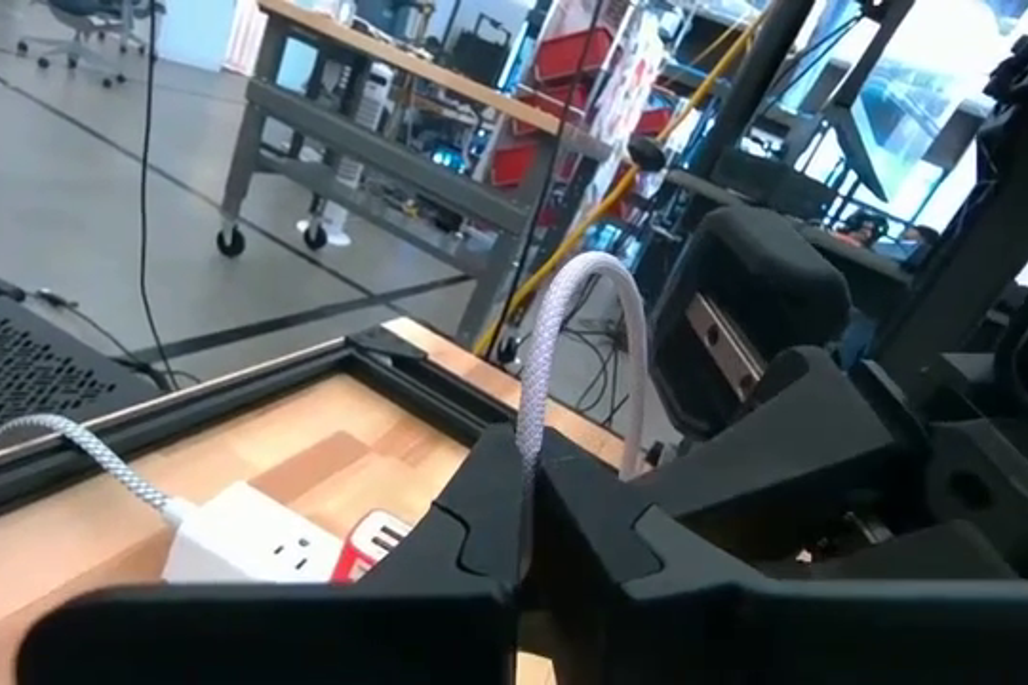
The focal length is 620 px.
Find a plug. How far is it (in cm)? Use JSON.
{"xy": [246, 541], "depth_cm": 28.5}
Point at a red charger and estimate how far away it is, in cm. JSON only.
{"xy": [381, 529], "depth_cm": 27.6}
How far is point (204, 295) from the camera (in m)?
2.066
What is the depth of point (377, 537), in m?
0.270
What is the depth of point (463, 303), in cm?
304.4
